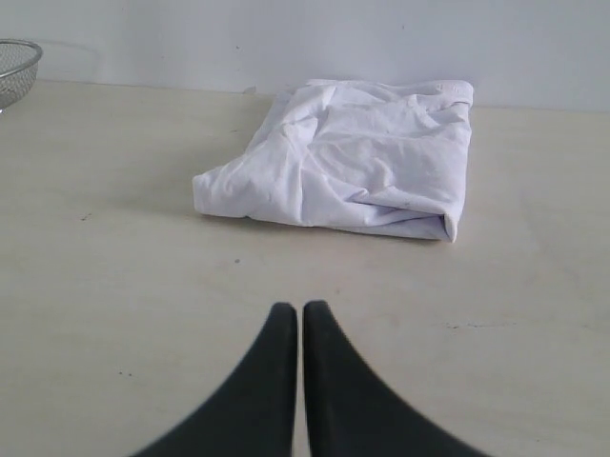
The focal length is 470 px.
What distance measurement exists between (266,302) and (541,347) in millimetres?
195

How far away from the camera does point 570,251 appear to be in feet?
1.31

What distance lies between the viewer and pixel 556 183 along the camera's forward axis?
483 millimetres

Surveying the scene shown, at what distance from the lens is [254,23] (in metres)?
0.63

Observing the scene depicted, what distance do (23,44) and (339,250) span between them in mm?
615

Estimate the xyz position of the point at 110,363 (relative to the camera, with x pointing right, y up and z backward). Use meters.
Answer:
(-0.130, -0.104, -0.318)

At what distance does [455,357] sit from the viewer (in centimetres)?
31.4

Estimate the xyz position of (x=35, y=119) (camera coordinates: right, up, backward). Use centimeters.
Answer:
(-36.1, 12.1, -63.9)

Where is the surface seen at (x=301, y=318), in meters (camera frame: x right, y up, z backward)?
(0.000, -0.024, -0.105)

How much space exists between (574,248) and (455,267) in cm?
10.7

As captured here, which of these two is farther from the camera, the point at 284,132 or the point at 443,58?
the point at 443,58

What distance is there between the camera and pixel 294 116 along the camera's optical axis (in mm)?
555

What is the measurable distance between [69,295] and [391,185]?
0.946ft

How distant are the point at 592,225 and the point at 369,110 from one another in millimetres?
256

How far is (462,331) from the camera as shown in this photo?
1.088 feet

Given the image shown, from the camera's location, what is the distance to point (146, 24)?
0.67m

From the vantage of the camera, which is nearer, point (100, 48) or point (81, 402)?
point (81, 402)

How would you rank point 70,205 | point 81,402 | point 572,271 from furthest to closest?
point 70,205
point 572,271
point 81,402

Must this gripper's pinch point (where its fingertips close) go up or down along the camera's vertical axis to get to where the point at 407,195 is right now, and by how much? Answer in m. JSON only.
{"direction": "up", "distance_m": 0.043}

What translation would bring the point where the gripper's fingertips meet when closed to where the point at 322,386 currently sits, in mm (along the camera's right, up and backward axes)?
(4, 2, 41)

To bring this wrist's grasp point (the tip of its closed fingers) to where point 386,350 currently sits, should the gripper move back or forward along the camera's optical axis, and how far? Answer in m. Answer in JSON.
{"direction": "forward", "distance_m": 0.198}

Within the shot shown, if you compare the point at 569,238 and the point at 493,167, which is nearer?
the point at 569,238

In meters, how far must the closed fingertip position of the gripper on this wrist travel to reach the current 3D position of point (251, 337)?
0.22

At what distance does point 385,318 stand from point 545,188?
24.9 centimetres

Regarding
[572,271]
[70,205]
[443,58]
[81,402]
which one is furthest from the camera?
[443,58]

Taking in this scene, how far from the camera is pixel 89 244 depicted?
1.380 feet

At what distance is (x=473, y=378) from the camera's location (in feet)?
0.99
